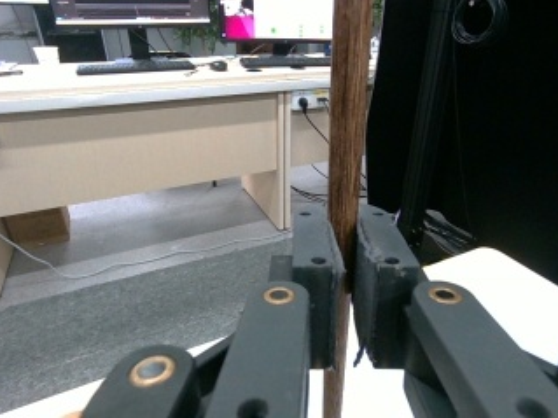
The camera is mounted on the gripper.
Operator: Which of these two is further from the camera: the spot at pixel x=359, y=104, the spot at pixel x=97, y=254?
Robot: the spot at pixel x=97, y=254
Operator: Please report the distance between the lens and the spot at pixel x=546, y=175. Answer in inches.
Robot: 43.8 inches
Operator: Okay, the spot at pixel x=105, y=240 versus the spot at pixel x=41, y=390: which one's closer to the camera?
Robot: the spot at pixel x=41, y=390
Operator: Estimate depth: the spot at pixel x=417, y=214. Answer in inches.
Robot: 63.0 inches
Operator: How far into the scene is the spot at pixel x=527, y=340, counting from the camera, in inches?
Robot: 16.1 inches
